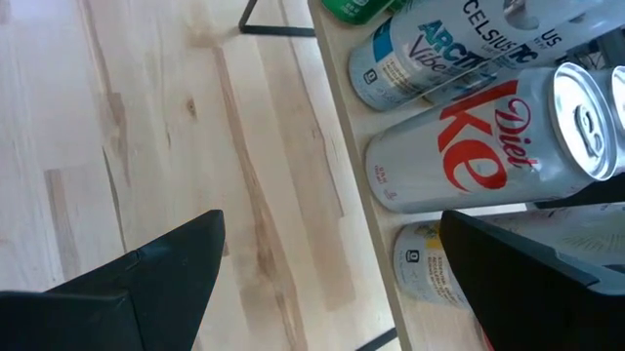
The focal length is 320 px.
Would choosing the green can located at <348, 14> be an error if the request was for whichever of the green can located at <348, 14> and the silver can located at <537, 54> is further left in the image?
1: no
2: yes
1
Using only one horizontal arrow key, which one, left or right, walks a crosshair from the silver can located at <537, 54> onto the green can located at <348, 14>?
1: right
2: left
2
